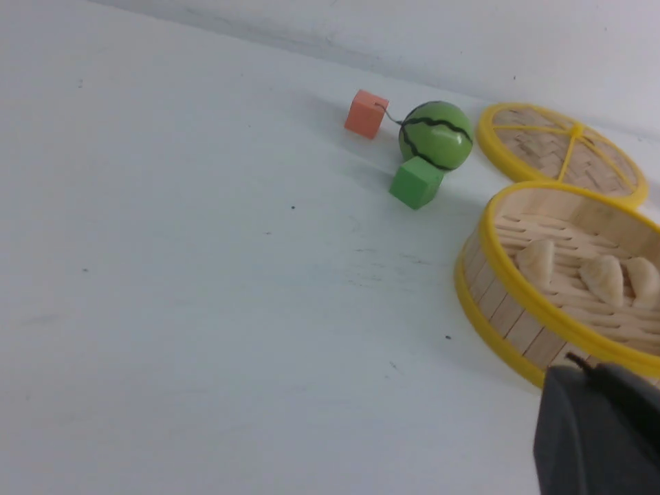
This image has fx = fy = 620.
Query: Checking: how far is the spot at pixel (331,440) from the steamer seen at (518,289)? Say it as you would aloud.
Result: eighteen centimetres
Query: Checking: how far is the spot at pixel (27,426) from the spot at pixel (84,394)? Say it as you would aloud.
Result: three centimetres
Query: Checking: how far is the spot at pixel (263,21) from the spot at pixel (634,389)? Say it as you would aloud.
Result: seventy-eight centimetres
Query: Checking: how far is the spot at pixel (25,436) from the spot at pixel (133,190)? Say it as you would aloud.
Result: twenty-three centimetres
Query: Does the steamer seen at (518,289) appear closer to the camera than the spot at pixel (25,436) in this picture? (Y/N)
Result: N
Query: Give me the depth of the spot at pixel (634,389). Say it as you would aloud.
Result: eleven centimetres
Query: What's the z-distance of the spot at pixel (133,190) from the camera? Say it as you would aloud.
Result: fifty-two centimetres
